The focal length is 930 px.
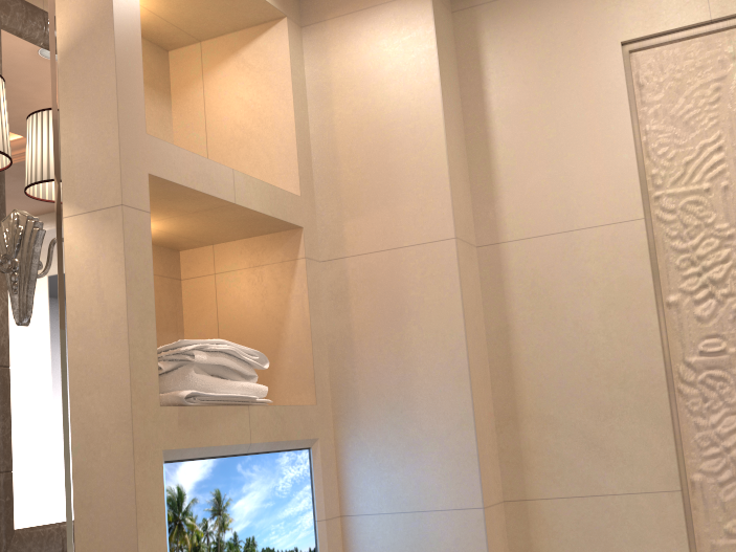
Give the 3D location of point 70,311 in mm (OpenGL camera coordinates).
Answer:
(-547, -66, -1728)

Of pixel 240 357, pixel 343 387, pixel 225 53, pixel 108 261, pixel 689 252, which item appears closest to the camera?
pixel 108 261

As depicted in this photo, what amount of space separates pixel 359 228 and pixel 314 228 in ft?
0.40

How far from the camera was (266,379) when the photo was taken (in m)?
2.33

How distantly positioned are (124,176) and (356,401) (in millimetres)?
863

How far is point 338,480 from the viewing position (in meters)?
2.29

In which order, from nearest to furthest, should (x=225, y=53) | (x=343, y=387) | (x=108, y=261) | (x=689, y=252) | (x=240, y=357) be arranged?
(x=108, y=261)
(x=240, y=357)
(x=689, y=252)
(x=343, y=387)
(x=225, y=53)

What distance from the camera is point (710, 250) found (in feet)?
7.05

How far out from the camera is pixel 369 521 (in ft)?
7.36

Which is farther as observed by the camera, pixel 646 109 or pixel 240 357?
pixel 646 109

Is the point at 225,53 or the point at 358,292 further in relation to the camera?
the point at 225,53

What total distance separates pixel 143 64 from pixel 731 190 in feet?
4.97

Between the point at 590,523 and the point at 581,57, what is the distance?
114 cm

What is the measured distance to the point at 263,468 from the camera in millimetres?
2032

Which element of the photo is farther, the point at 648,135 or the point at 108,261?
the point at 648,135

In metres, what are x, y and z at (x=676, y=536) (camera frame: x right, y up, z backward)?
(0.70, -0.59, -2.08)

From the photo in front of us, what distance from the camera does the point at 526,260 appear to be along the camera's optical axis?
2310 millimetres

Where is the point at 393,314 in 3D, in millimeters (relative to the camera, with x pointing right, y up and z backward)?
(62, -95, -2282)

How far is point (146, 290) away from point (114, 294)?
0.20 feet

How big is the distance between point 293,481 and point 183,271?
667 millimetres

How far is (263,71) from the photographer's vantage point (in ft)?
8.02

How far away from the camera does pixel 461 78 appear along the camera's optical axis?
245cm

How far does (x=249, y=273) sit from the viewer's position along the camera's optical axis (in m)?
2.38
